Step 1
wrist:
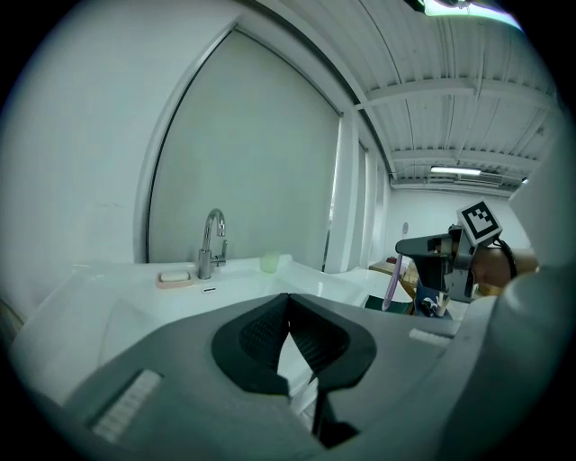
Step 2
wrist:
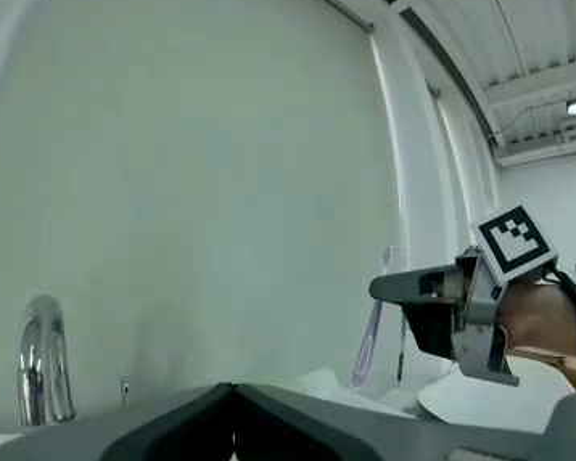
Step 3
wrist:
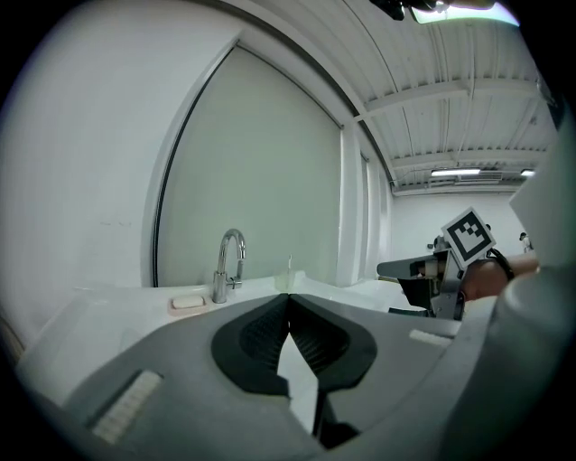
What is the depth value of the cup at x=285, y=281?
62.2 cm
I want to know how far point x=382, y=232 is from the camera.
258.8 cm
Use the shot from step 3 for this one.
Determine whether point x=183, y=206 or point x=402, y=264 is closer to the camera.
point x=402, y=264
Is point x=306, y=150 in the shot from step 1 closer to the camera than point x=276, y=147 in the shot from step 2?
no
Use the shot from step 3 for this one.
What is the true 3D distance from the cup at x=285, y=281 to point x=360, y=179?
145.7 cm
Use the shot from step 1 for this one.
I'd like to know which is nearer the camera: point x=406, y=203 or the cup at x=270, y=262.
the cup at x=270, y=262
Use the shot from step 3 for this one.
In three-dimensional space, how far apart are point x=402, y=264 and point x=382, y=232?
303.3 cm
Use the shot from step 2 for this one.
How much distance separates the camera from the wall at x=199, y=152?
52.4 cm
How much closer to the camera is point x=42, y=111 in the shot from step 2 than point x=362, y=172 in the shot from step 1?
166.5 cm
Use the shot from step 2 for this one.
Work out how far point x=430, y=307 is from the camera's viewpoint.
24.9 cm
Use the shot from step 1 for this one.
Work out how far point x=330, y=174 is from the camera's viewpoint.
137.1 cm
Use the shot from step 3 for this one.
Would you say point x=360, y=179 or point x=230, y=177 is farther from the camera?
point x=360, y=179
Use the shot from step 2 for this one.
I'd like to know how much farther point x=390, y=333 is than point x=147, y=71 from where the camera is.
55.2 cm
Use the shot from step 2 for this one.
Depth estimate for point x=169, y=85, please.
49.9 cm
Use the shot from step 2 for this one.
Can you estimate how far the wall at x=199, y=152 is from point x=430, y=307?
51.8 cm
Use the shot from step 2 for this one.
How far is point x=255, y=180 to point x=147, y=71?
37.3 cm
